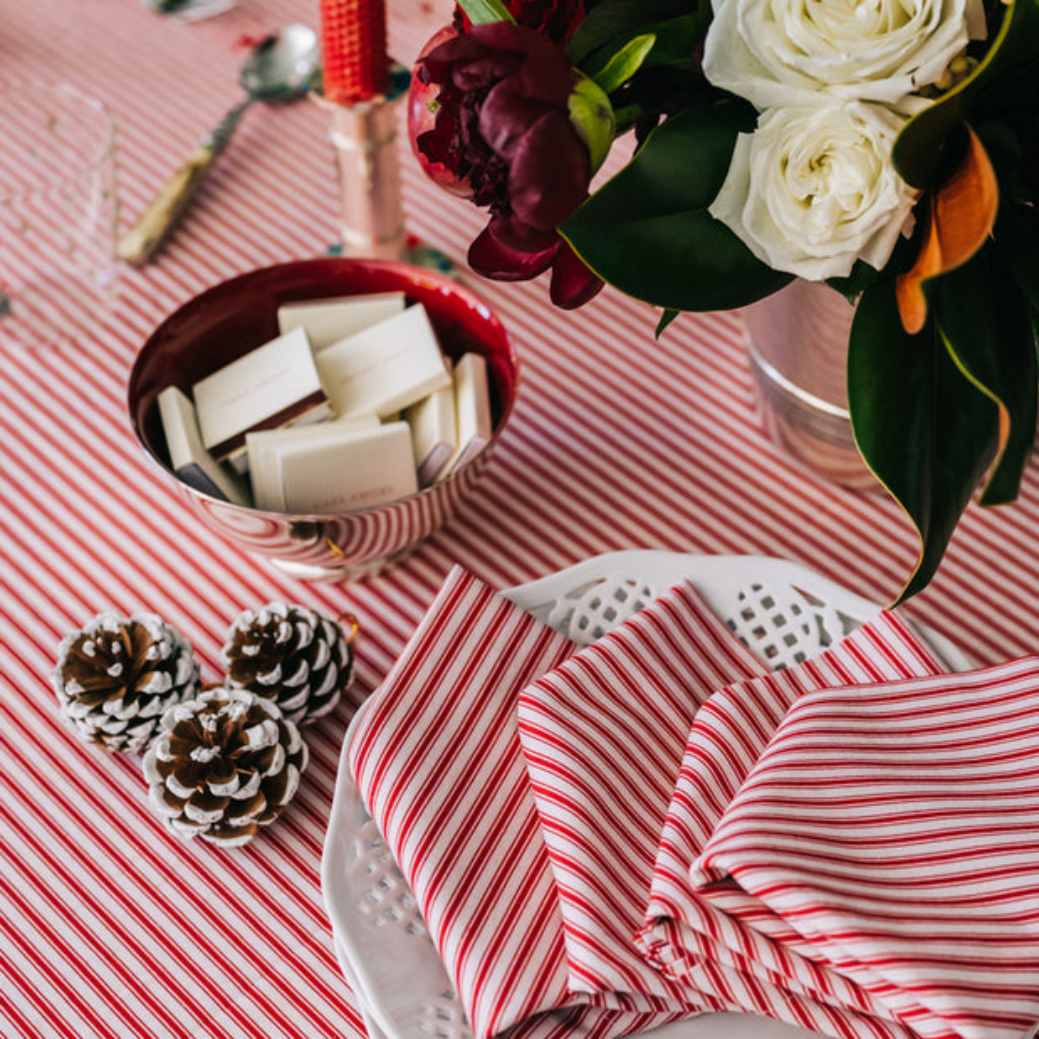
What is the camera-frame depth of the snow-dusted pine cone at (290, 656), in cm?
71.2
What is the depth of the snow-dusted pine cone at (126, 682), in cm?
70.0
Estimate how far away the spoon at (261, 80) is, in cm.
105.0
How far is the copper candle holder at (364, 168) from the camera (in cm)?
88.3
